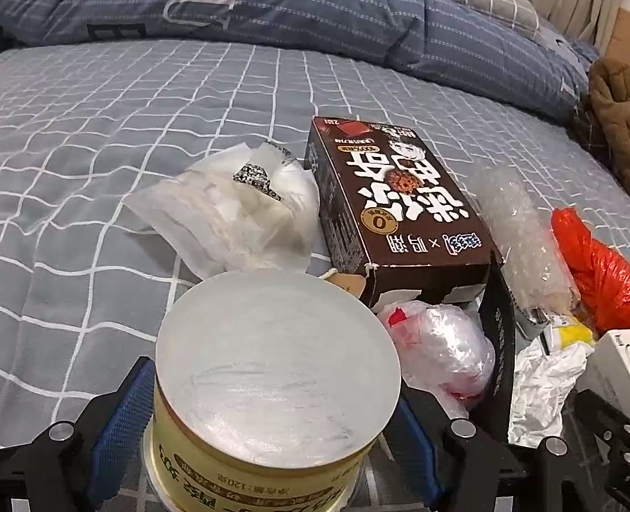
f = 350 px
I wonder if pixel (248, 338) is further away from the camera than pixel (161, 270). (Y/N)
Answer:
N
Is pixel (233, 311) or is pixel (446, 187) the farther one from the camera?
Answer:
Depth comparison of pixel (233, 311) and pixel (446, 187): the farther is pixel (446, 187).
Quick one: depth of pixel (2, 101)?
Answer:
The distance from the camera to pixel (2, 101) is 332 millimeters.
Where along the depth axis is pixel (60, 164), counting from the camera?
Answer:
Judging by eye, pixel (60, 164) is 231 millimeters from the camera.
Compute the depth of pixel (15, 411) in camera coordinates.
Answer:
From where the picture was taken, pixel (15, 411) is about 105 millimeters away.
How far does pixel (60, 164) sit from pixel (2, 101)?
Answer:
The actual distance between pixel (2, 101) and pixel (60, 164) is close to 313 millimeters.
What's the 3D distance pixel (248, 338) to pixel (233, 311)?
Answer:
The segment joining pixel (248, 338) and pixel (233, 311) has a length of 10 millimeters.
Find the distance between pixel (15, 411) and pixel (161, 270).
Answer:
The distance from pixel (15, 411) to pixel (161, 270) is 110 millimeters.
